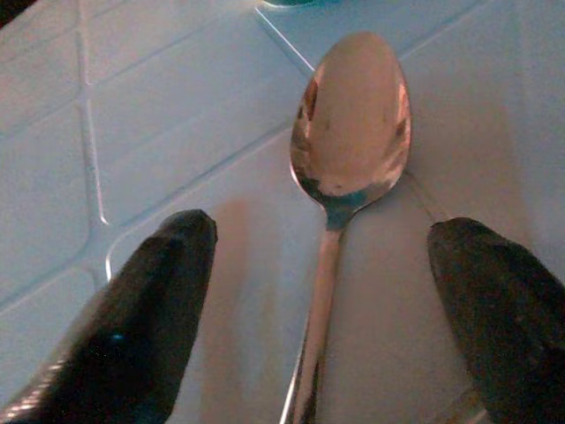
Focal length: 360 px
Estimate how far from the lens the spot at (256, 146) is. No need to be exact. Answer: Seen from the camera, the spot at (256, 146) lies at a depth of 14 centimeters.
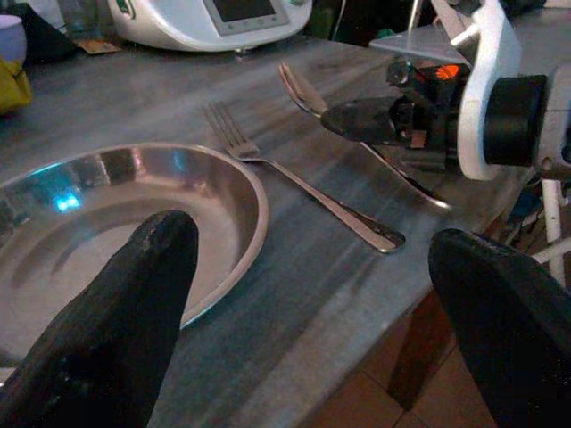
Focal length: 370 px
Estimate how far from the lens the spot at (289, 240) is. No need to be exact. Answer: Seen from the camera, the spot at (289, 240) lies at a depth of 21 centimeters.
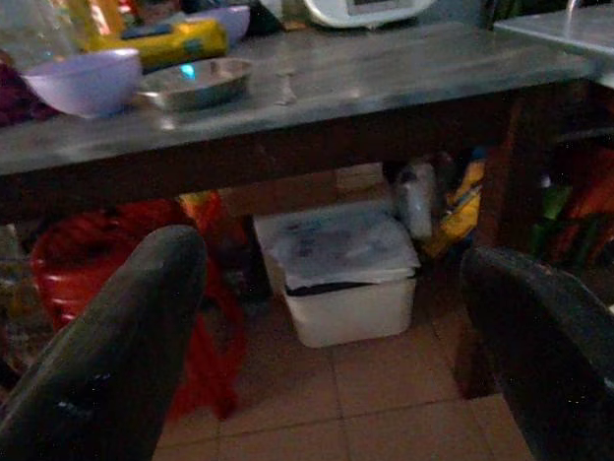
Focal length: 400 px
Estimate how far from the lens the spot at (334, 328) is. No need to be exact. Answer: Seen from the camera, the spot at (334, 328) lies at a depth of 101 centimeters.
